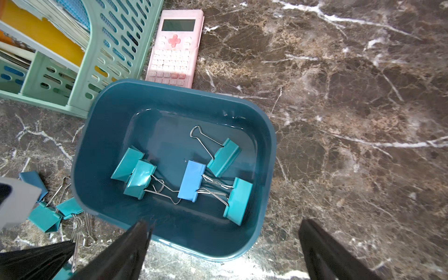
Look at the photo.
> Give me the longest visible dimension of the dark blue storage box at (147, 115). Tell me briefly.
It comes to about 9.6 inches.
> depth of the pink calculator at (171, 66)
Tell me briefly.
The depth is 10.2 inches.
> If I'm looking through this camera, how far away is the dark blue storage box at (147, 115)? Tell me briefly.
About 10.5 inches from the camera.
